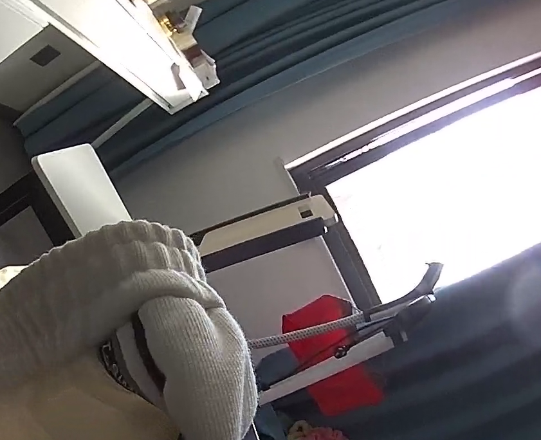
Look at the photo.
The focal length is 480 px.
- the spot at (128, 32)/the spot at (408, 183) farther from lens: The spot at (408, 183).
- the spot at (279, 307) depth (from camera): 1.78m.
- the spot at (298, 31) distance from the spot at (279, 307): 1.07m.
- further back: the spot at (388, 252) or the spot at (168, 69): The spot at (388, 252).
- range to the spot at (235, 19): 1.81m.
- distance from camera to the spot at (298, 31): 1.78m.
